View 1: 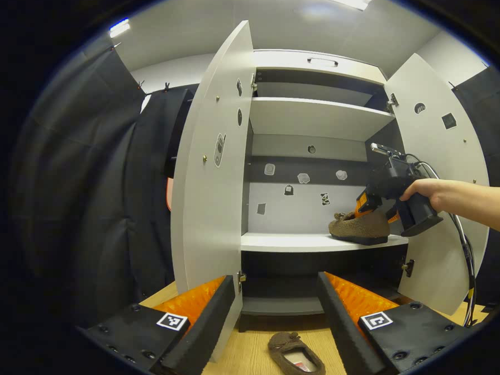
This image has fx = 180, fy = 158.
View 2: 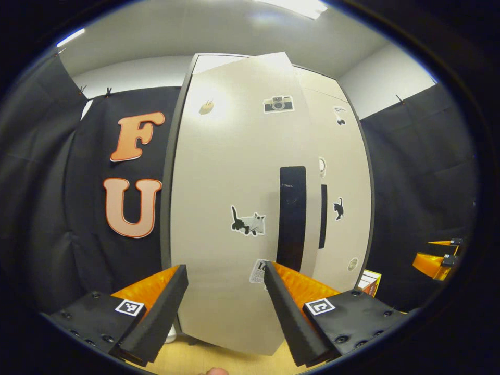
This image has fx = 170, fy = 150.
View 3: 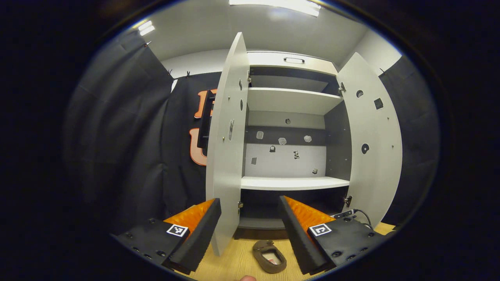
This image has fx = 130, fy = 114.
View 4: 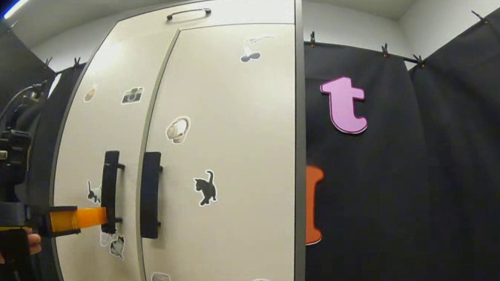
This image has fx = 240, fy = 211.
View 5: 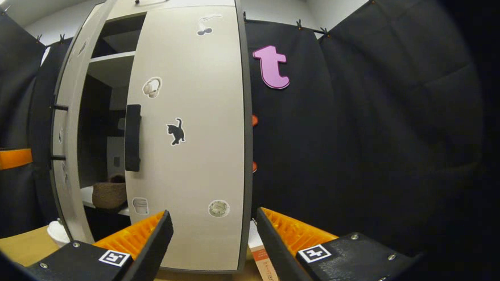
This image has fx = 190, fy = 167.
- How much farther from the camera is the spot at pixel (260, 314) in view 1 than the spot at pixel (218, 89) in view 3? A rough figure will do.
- 117 millimeters
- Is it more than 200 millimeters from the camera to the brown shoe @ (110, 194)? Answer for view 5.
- yes
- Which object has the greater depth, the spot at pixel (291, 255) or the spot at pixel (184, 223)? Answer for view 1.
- the spot at pixel (291, 255)
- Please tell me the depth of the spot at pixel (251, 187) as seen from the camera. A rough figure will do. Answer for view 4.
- 351 millimeters
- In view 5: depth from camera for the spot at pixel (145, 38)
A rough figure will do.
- 328 millimeters
